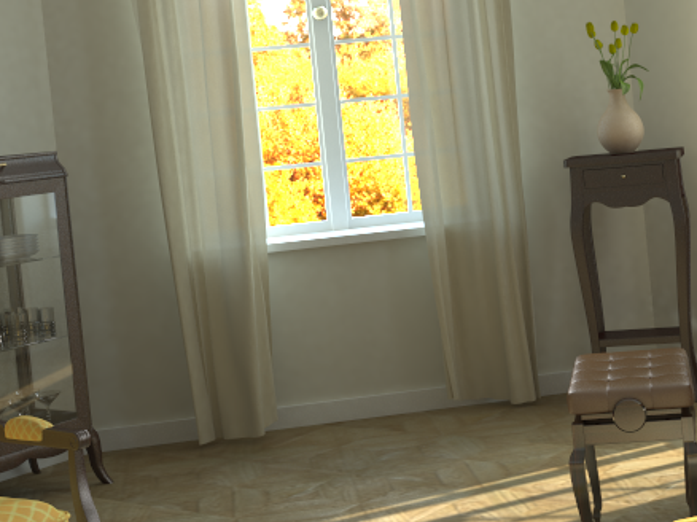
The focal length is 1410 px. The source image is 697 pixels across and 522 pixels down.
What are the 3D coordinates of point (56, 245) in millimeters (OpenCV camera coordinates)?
(-1173, -68, 5836)

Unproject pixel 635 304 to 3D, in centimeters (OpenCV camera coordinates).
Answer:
(137, 21, 672)

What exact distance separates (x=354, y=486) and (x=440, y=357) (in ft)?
4.29

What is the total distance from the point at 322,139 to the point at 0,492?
215cm

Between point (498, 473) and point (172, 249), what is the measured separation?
1829 millimetres

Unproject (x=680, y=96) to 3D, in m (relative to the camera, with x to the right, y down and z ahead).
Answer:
(1.55, -0.76, 6.45)

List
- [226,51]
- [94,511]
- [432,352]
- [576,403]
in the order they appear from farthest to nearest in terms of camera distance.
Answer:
[432,352] → [226,51] → [576,403] → [94,511]

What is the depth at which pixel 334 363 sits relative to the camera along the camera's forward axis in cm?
666

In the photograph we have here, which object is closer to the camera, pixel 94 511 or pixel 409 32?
pixel 94 511

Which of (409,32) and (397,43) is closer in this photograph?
(409,32)

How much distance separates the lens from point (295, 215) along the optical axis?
690cm

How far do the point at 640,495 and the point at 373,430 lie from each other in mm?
1731

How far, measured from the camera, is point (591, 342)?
6.35 meters

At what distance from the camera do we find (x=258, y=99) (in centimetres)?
684

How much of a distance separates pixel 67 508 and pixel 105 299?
117cm

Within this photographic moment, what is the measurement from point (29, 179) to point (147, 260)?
966 millimetres

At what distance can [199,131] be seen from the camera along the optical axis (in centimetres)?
637

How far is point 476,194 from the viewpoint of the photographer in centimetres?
645

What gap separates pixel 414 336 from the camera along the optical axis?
667cm

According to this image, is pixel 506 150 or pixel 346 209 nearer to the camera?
pixel 506 150

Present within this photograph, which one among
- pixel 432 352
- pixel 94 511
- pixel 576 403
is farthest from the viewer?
pixel 432 352

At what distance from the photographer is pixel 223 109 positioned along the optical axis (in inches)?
248

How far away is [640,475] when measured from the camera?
5.19 m
